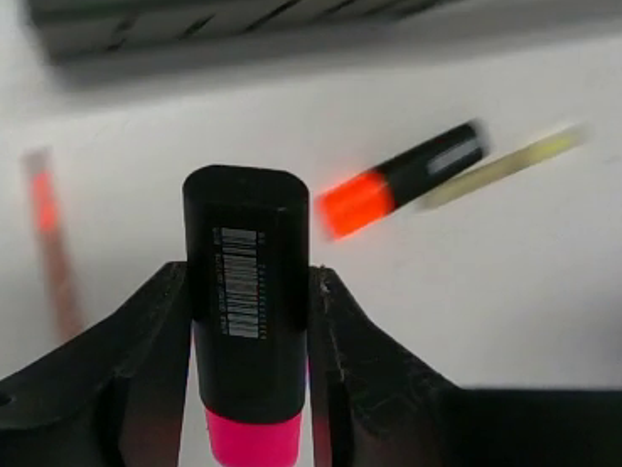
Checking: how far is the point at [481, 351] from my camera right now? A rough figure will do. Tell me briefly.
That's 42 cm.

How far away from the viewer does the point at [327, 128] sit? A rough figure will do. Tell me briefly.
Roughly 36 cm from the viewpoint.

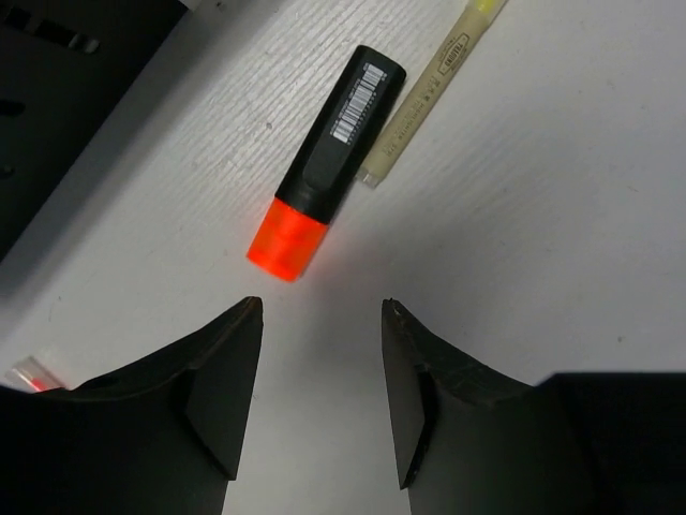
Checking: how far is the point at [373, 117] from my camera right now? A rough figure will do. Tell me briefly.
That's 18 cm.

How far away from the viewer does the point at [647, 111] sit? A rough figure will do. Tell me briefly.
Roughly 18 cm from the viewpoint.

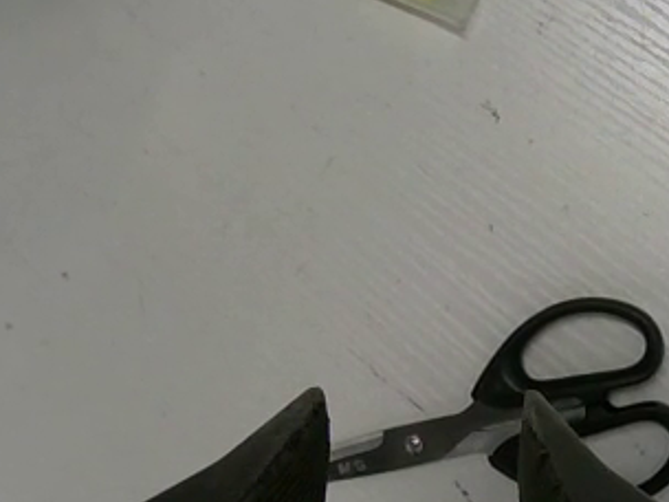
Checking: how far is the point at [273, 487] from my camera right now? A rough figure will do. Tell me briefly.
That's 10 cm.

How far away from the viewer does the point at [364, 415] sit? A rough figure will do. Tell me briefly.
Roughly 29 cm from the viewpoint.

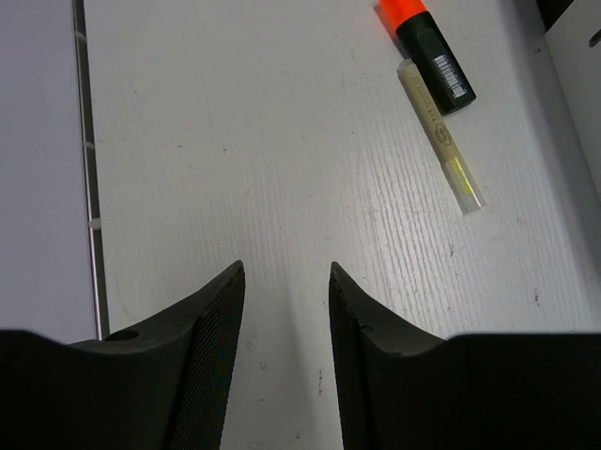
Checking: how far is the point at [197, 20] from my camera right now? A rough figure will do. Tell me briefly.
That's 29 cm.

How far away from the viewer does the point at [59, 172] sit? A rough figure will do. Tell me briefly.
Roughly 28 cm from the viewpoint.

